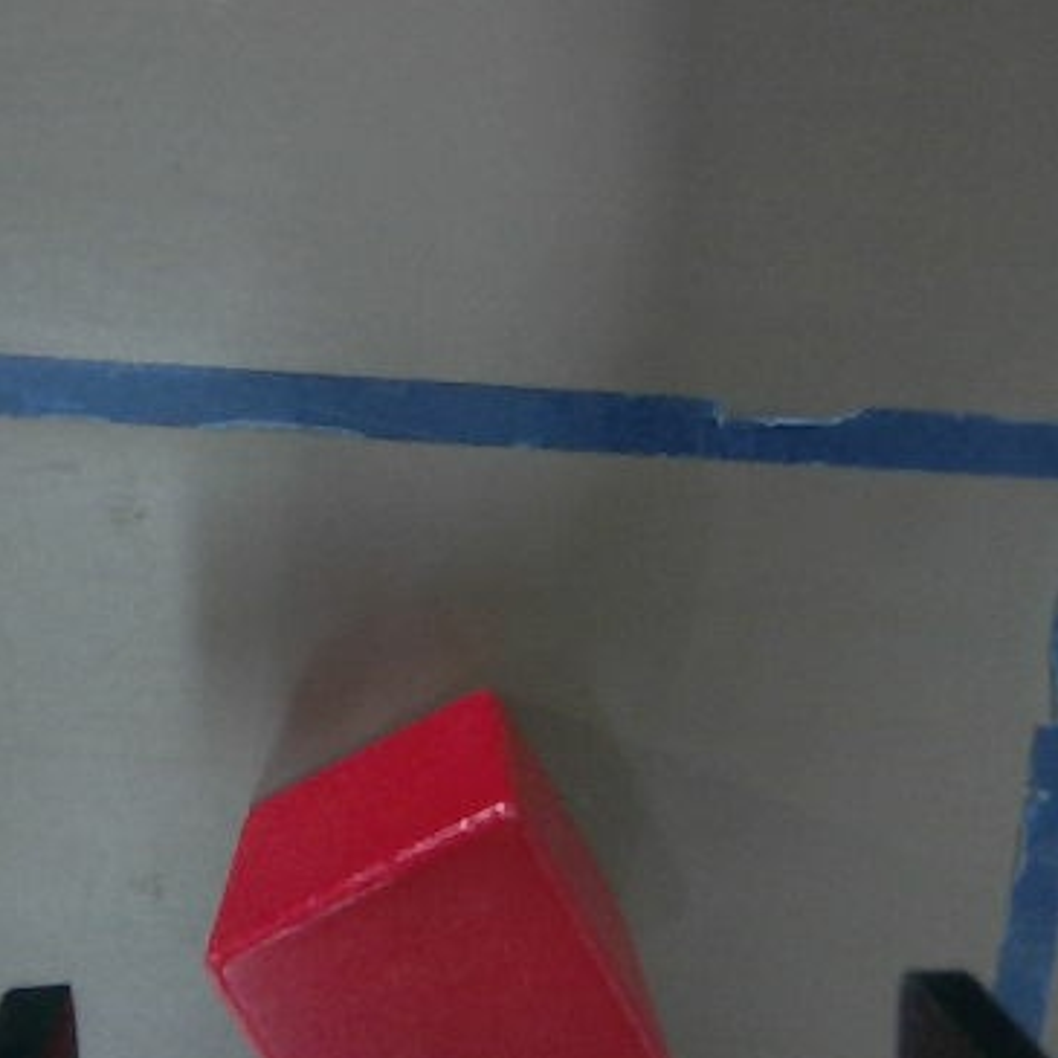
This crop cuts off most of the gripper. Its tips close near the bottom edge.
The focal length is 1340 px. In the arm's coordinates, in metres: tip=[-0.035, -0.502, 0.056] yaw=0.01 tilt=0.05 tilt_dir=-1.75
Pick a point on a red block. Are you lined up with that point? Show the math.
Red block: at (418, 957)
Where the gripper would land: (468, 935)
Gap right in the image: about -0.006 m
Gap up in the image: about -0.003 m
Image right, in the arm's axes = (cos(yaw), sin(yaw)) = (cos(0.01), sin(0.01)) = (1.000, 0.010)
Image up, in the arm's axes = (-sin(yaw), cos(yaw)) = (-0.010, 1.000)
Move = gap right * image right + gap up * image up = -0.006 * (1.000, 0.010) + (-0.003) * (-0.010, 1.000) = (-0.006, -0.003) m
Target = tip + move = (-0.035, -0.502) + (-0.006, -0.003) = (-0.041, -0.505) m
Length of the move = sqrt((-0.006)^2 + (-0.003)^2) = 0.007 m
Lined up (within 0.02 m)? 0.007 < 0.02, so yes
